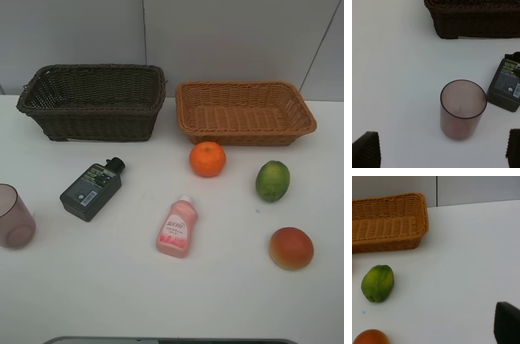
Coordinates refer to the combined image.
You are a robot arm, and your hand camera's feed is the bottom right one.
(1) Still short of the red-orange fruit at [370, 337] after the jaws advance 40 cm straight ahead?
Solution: no
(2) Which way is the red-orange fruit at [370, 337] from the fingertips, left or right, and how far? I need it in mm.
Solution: 59 to the left
